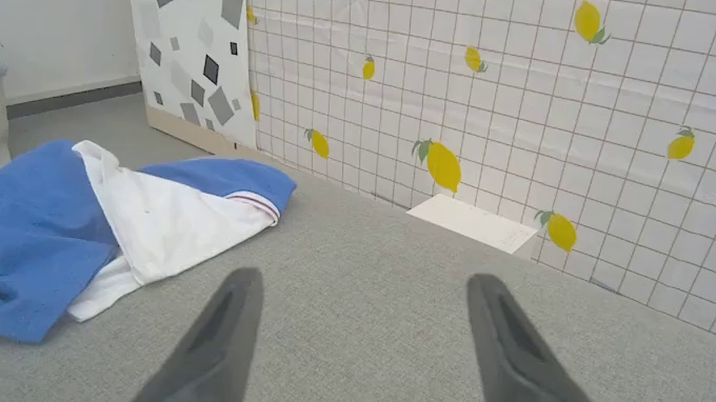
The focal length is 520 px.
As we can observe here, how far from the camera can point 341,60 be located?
42.17 inches

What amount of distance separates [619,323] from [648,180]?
19.32 inches

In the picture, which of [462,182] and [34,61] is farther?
[34,61]

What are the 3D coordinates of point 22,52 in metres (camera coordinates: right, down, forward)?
(-1.084, -0.482, 1.661)

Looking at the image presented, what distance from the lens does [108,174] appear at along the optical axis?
1.271 feet

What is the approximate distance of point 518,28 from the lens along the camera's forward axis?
82.8 cm

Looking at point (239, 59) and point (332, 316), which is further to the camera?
point (239, 59)

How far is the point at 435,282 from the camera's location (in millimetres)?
384

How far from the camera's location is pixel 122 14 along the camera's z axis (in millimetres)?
1840

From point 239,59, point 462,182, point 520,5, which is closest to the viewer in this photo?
point 520,5

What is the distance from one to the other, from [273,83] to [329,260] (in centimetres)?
89.3

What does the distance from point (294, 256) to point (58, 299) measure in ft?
0.545

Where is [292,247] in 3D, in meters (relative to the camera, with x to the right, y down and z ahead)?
(-0.053, 0.038, 0.416)

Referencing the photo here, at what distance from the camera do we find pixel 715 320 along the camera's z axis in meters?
0.752

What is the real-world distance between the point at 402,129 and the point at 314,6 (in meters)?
0.311

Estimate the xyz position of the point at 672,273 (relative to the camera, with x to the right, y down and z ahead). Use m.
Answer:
(0.472, 0.109, 0.781)

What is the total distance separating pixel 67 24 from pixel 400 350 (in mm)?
1858

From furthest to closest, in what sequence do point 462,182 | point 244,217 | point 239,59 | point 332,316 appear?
point 239,59 → point 462,182 → point 244,217 → point 332,316

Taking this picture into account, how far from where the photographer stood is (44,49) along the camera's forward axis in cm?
170.5

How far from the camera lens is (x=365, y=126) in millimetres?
1084

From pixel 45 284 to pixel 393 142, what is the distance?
792mm

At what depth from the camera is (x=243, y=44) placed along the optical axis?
4.042ft

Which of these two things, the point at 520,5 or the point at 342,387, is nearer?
the point at 342,387
